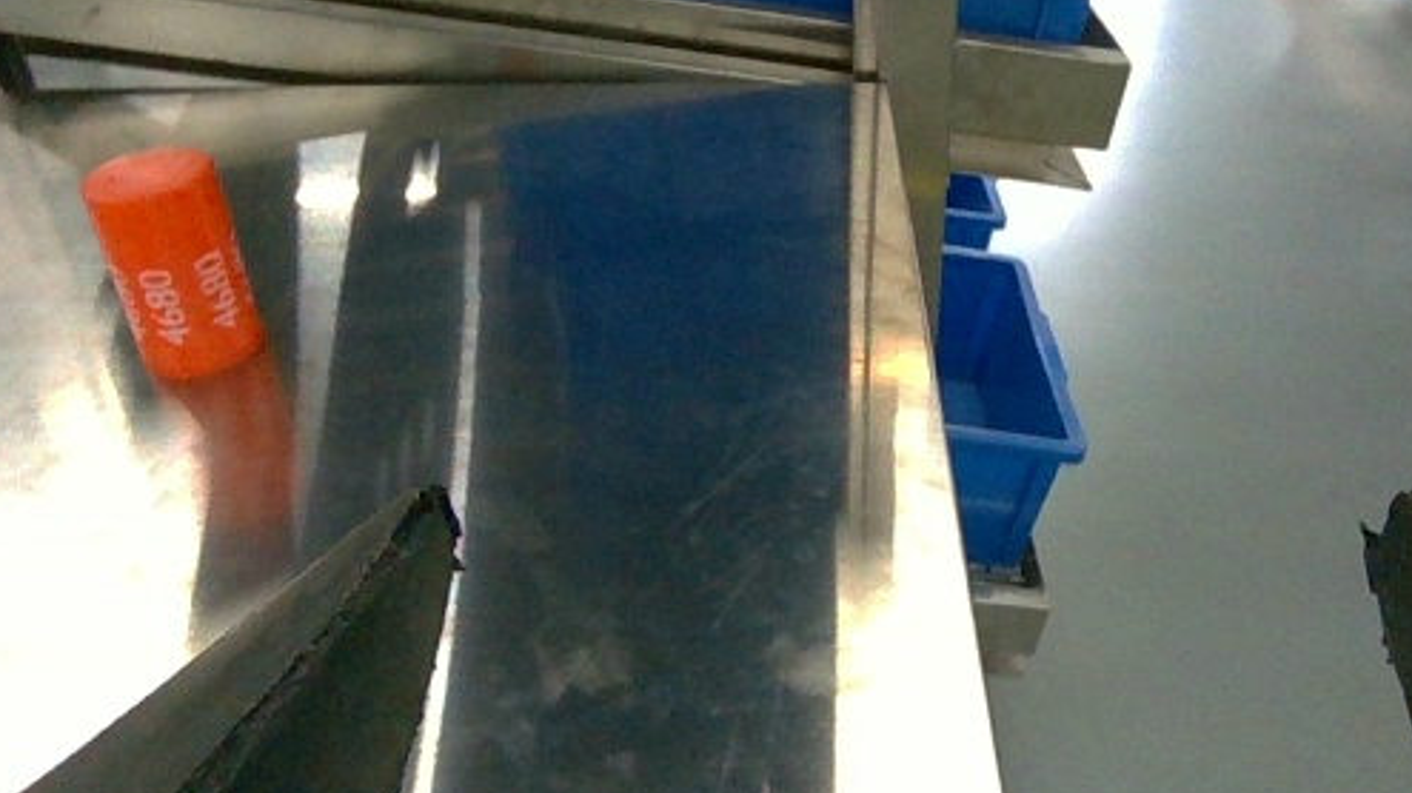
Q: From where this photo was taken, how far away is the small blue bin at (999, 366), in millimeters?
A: 1335 mm
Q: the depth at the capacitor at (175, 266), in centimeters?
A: 43.9 cm
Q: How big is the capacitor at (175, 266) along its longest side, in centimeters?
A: 9.3 cm
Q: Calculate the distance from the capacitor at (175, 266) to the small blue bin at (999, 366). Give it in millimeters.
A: 1022 mm
